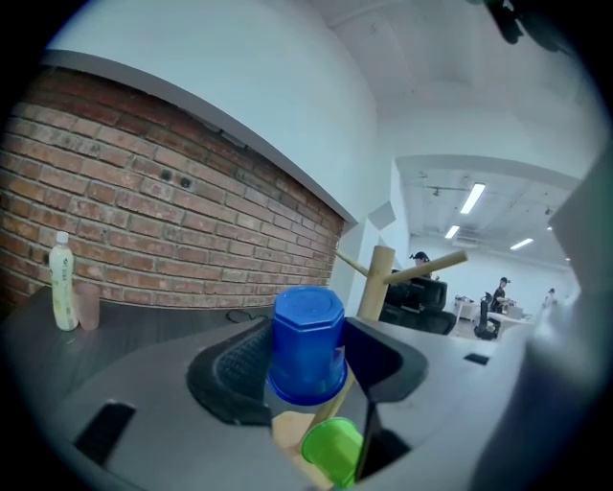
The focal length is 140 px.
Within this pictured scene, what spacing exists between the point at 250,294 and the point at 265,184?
1.711 feet

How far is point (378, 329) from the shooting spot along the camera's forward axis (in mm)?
83

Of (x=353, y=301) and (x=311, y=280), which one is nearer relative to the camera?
(x=311, y=280)

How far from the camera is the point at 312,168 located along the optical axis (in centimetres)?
64.1

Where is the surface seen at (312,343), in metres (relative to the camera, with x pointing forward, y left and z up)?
(0.092, -0.003, -0.070)

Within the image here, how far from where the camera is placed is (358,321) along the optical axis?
9.8cm

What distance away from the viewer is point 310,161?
0.626 metres

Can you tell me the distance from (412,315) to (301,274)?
25.87 inches

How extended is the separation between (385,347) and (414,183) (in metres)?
3.537

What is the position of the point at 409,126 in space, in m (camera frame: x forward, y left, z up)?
(1.054, -1.053, 1.240)

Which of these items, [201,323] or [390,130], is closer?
[201,323]

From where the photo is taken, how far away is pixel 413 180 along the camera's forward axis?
242.2cm

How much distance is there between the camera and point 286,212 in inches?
29.06

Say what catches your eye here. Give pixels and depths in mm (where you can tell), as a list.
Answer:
- blue cup [306, 345]: 91 mm
- tree [374, 283]: 121 mm
- green cup [334, 453]

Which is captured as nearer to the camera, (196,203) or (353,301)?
(196,203)

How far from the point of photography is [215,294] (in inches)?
20.16

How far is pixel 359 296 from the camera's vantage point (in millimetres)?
1165

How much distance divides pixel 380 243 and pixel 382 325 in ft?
6.013
